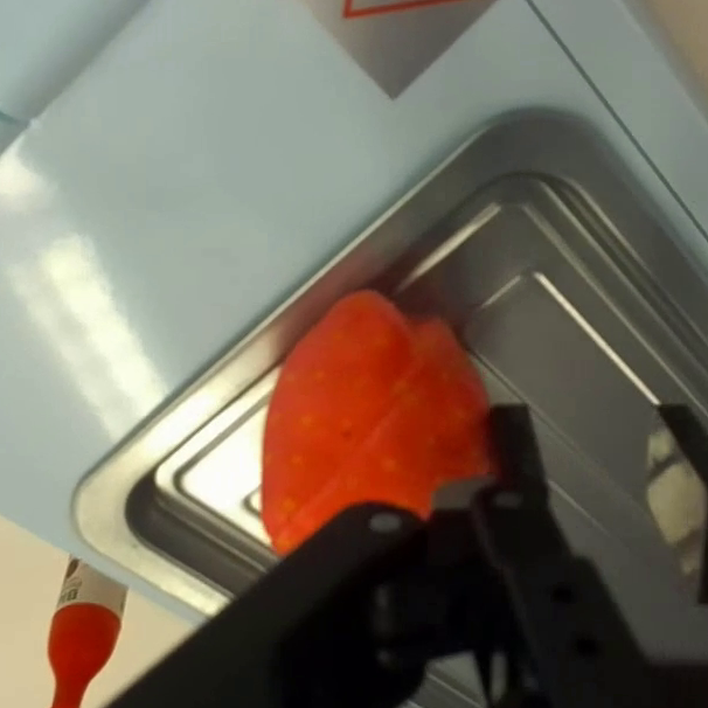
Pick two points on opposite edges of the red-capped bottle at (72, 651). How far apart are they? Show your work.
True size ≈ 3.0 cm
Opposite edges: (47, 644), (107, 661)
Apparent size = sqrt((107 - 47)^2 + (661 - 644)^2) = 62 px
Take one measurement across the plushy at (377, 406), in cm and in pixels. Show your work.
True size ≈ 4.5 cm
Opposite edges: (262, 439), (480, 378)
Apparent size = sqrt((480 - 262)^2 + (439 - 378)^2) = 226 px
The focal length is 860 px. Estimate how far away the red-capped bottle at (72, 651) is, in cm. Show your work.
Distance from the camera = focal length * true size / apparent size = 860 * 3.0 / 62 = 41.6 cm
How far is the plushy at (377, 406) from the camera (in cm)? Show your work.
Distance from the camera = focal length * true size / apparent size = 860 * 4.5 / 226 = 17.1 cm
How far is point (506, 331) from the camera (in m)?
0.199
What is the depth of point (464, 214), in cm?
17.8
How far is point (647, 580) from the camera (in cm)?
24.3
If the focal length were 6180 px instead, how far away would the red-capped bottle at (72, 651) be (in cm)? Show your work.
Distance from the camera = focal length * true size / apparent size = 6180 * 3.0 / 62 = 299.0 cm
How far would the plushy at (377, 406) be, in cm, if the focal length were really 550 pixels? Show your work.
Distance from the camera = focal length * true size / apparent size = 550 * 4.5 / 226 = 11.0 cm
